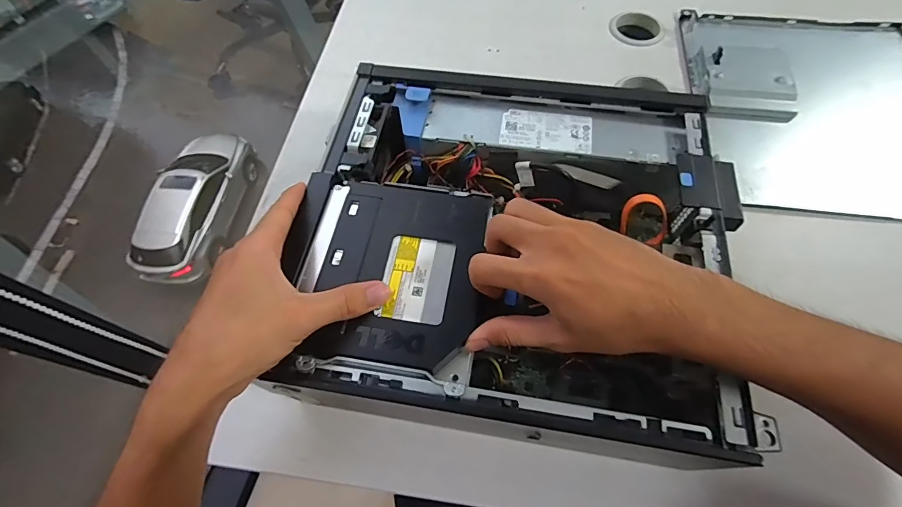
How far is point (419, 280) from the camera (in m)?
0.303
